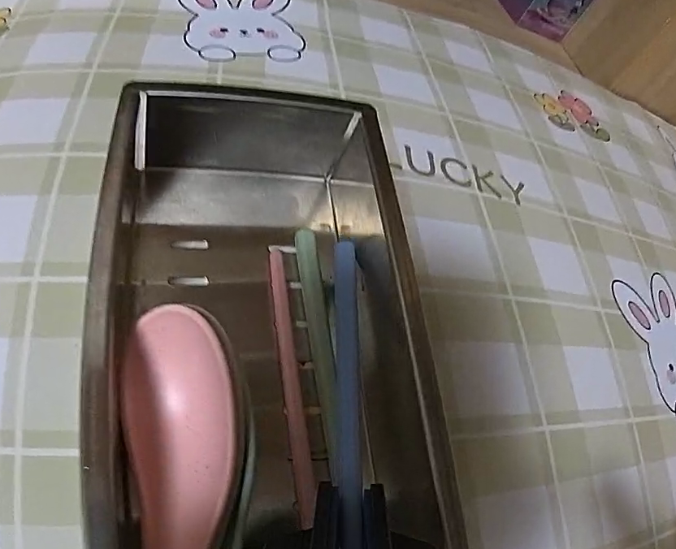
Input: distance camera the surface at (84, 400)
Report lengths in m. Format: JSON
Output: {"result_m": 0.105}
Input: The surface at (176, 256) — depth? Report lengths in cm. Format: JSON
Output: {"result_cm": 17.8}
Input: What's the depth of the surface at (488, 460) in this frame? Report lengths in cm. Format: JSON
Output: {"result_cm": 17.3}
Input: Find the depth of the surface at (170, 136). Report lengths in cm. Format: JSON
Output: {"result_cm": 18.4}
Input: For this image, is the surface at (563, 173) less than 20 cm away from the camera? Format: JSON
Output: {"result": false}
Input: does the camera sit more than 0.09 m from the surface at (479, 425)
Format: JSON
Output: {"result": true}
